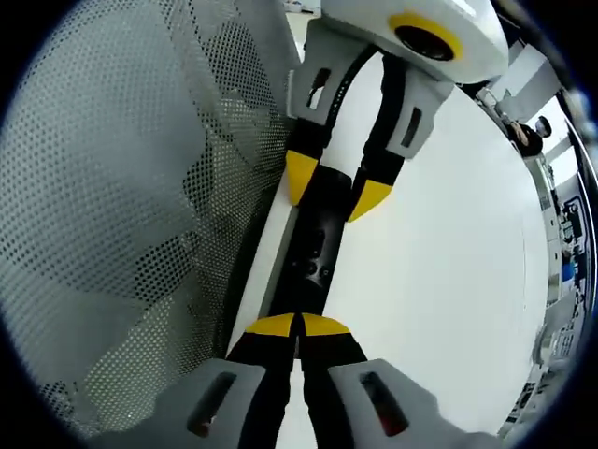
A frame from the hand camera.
How far off is the point at (420,369) from whoever took this picture, in centimetres? Roughly is fine.
13 cm
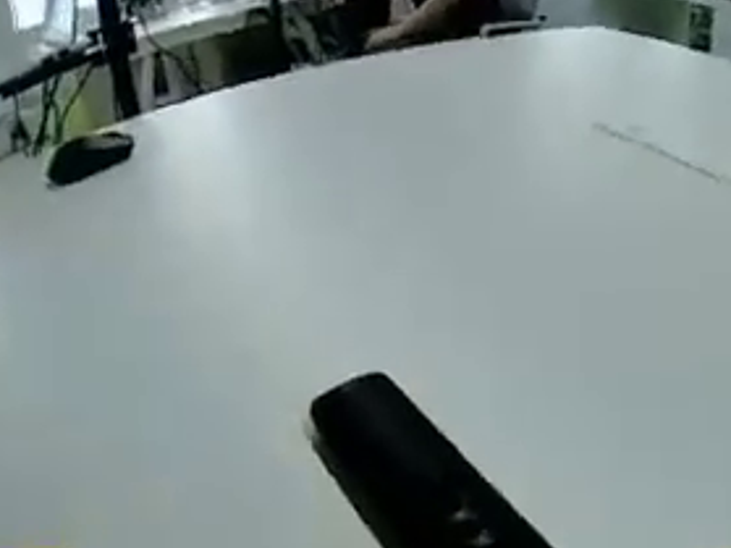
How far off is the point at (161,142) from whoever took this picture, in centimetres? Roughly is fine.
60 cm
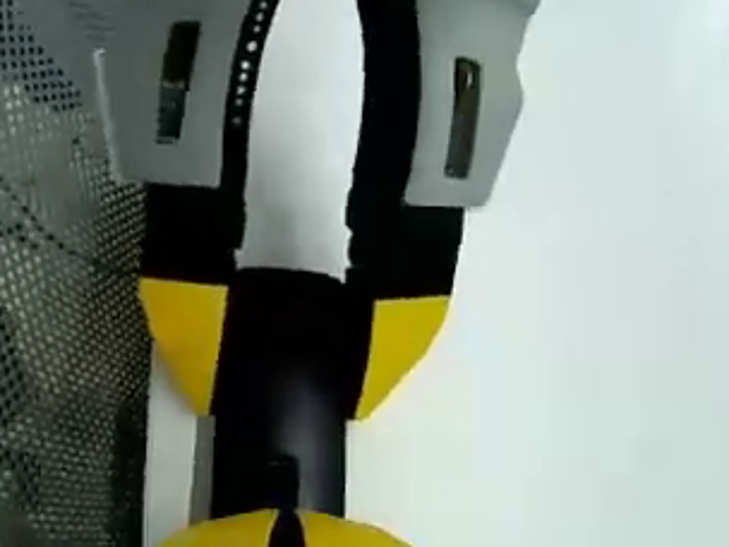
How far off is the point at (511,253) from whoever took this picture, in centimetres? Roughly is fine.
20 cm
